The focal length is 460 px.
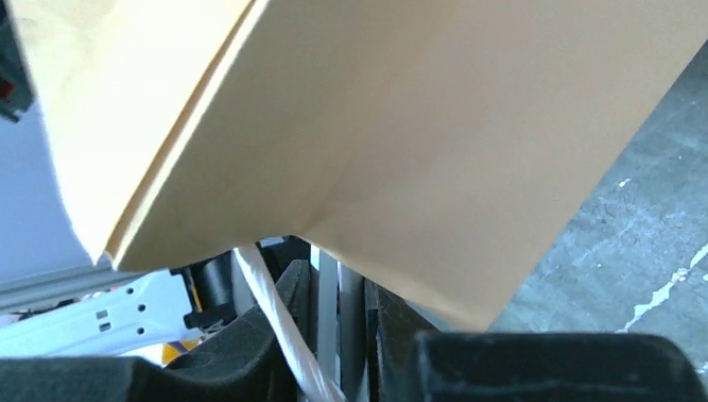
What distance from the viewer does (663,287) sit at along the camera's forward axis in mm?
232

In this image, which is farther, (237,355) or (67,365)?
(237,355)

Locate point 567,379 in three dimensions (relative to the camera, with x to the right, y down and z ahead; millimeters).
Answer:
(15, 13, 32)

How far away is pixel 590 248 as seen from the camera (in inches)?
10.24

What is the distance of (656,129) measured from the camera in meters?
0.224

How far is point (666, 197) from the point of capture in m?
0.225

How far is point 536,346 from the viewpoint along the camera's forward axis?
0.033 m

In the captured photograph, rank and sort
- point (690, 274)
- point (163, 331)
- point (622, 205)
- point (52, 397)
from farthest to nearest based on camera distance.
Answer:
point (163, 331) > point (622, 205) > point (690, 274) > point (52, 397)

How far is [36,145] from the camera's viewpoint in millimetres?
539

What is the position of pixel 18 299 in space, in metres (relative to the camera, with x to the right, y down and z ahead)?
(-0.461, 0.135, 0.629)

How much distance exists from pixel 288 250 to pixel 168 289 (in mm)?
125

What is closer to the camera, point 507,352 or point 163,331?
point 507,352

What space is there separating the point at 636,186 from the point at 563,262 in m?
0.063

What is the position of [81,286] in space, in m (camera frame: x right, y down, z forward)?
(-0.397, 0.124, 0.669)

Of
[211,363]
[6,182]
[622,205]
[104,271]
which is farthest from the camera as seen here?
[104,271]

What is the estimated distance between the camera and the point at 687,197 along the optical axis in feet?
0.714

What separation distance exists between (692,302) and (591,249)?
54 mm

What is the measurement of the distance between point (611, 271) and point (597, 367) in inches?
10.05

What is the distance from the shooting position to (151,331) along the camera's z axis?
36.8 centimetres

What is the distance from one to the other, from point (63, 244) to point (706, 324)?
2.356 feet

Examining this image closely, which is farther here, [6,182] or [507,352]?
[6,182]

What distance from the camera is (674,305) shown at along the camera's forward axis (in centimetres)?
22.8

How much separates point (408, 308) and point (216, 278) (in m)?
0.321
